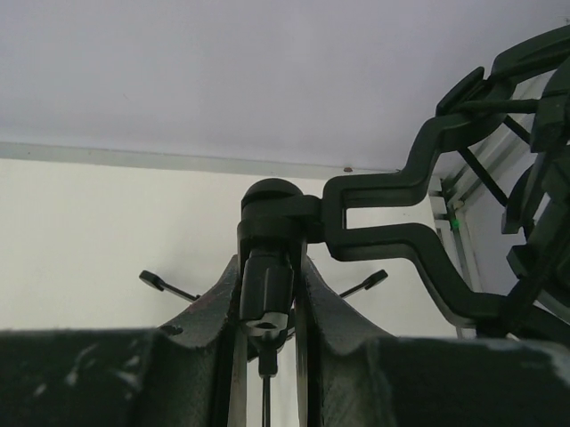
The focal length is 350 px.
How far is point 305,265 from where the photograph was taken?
12.2cm

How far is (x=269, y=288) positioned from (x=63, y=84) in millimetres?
318

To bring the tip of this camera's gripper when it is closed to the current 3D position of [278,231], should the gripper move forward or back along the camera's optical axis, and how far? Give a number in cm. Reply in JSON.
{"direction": "back", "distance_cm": 3.8}

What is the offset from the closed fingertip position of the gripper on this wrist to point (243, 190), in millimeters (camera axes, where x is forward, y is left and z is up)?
(197, 37, 46)

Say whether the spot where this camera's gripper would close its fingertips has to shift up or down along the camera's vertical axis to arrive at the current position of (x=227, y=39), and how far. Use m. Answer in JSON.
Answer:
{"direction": "up", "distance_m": 0.156}

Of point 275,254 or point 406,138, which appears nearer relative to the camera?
point 275,254

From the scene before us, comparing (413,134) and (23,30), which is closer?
(23,30)

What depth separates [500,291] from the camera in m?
0.308

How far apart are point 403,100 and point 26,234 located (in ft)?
1.173

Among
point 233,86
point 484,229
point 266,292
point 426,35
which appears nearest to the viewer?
point 266,292

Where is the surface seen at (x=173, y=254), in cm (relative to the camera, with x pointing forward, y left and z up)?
(30.7, 9.8, -3.4)

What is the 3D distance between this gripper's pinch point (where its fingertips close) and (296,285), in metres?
0.041

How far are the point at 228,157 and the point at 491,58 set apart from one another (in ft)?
0.846

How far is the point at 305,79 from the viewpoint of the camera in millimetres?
296

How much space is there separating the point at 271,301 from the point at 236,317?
1.4cm

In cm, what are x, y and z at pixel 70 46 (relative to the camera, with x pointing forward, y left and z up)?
(27.7, 17.2, 13.6)

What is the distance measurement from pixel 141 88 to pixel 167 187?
0.305 feet

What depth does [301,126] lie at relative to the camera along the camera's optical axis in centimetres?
34.3

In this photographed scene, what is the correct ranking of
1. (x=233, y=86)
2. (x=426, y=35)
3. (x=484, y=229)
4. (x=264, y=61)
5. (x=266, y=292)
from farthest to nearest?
(x=484, y=229)
(x=233, y=86)
(x=264, y=61)
(x=426, y=35)
(x=266, y=292)

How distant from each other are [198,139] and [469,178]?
0.287 m

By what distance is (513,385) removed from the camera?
0.031 metres

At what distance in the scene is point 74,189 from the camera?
33.4 centimetres

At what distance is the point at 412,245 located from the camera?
0.110 m

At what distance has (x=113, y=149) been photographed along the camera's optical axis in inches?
14.97

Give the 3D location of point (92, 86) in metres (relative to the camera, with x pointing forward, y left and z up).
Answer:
(0.311, 0.173, 0.117)

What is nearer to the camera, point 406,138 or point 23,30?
point 23,30

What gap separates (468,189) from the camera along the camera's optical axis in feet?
1.204
